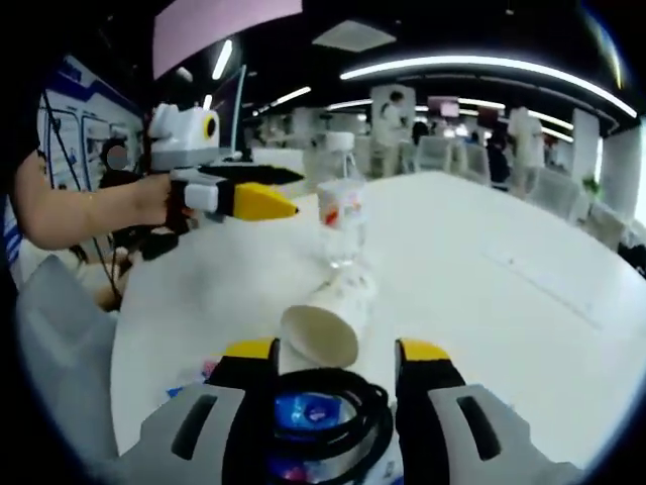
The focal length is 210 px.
The range from the camera to pixel (375,345) is 18.8 centimeters.
The distance from the camera to pixel (374,219) comes out to 43.5 centimeters.
Pixel (248,107) sits 409.7 centimeters from the camera.
Between pixel (448,113) and pixel (301,99), the one that comes first in depth is pixel (448,113).
Measured point to point, pixel (323,354) and pixel (301,99) are 541.2 centimeters apart.
Of pixel (233,129) and pixel (323,354), the shallower in depth is pixel (323,354).
